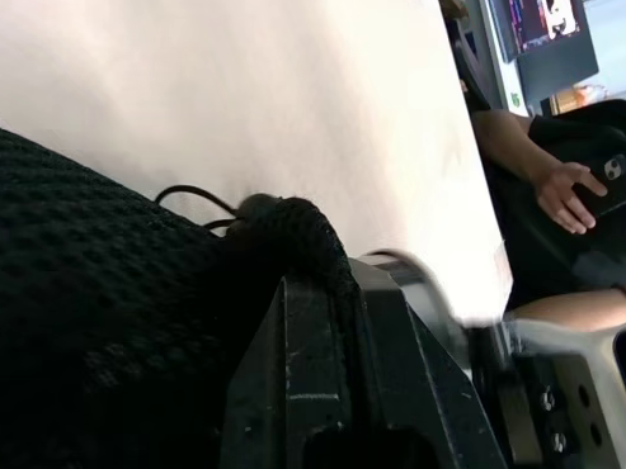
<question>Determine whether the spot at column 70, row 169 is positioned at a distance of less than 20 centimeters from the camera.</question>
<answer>Yes</answer>
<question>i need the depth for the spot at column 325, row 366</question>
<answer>6.3 centimeters</answer>
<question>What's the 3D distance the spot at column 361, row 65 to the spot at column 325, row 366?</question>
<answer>31.0 centimeters</answer>
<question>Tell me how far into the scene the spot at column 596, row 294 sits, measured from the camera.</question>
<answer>85.8 centimeters</answer>
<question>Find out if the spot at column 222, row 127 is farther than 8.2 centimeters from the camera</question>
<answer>Yes</answer>
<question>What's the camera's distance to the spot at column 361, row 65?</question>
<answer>34.3 centimeters</answer>
